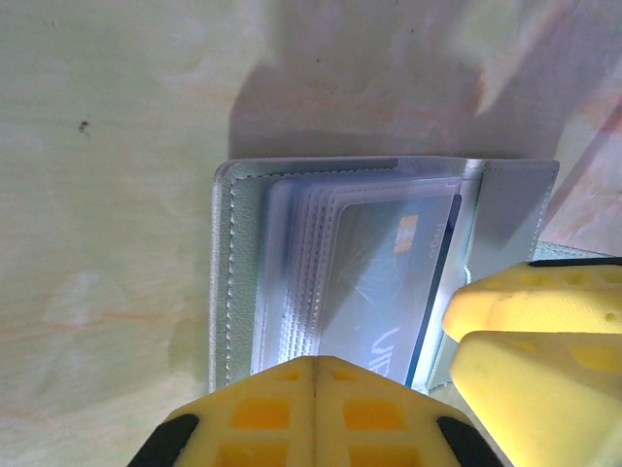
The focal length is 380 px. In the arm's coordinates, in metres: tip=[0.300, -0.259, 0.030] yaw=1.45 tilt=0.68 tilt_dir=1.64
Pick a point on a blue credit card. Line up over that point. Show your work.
Blue credit card: pixel (389, 282)
Going straight down, the gripper lands at: (292, 332)
Offset right in the image: about 0.037 m
Offset up in the image: about 0.003 m
Image right, in the arm's axes = (cos(yaw), sin(yaw)) = (cos(1.45), sin(1.45)) = (0.121, 0.993)
Image up, in the arm's axes = (-sin(yaw), cos(yaw)) = (-0.993, 0.121)
Move = offset right * image right + offset up * image up = 0.037 * (0.121, 0.993) + 0.003 * (-0.993, 0.121) = (0.001, 0.037) m
Goal = tip + move = (0.300, -0.259) + (0.001, 0.037) = (0.301, -0.222) m
Length of the move = sqrt(0.001^2 + 0.037^2) = 0.037 m
Lined up before the move (within 0.02 m)? 0.037 >= 0.02, so no
